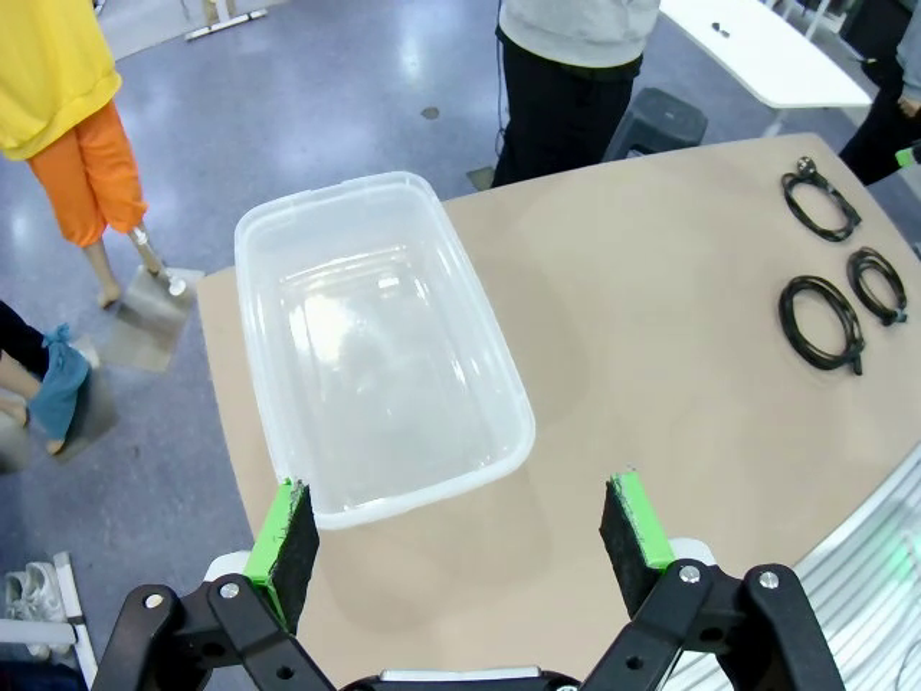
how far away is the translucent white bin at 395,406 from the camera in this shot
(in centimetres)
52.8 centimetres

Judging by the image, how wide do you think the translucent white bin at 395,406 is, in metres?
0.213 metres

